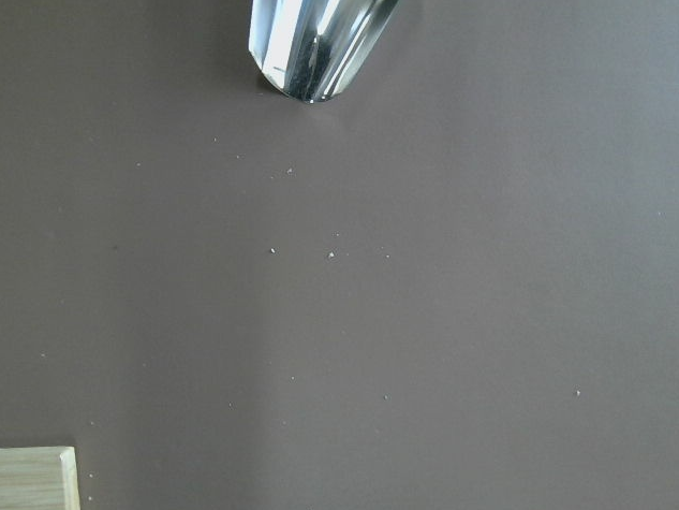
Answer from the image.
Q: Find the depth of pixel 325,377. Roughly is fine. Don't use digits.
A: thirty-four centimetres
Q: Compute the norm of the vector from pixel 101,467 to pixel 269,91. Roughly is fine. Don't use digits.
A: twenty-eight centimetres
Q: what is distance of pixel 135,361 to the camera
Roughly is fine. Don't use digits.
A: thirty-four centimetres
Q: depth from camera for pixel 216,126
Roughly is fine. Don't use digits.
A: thirty-three centimetres
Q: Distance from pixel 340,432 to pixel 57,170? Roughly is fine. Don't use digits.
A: twenty-six centimetres
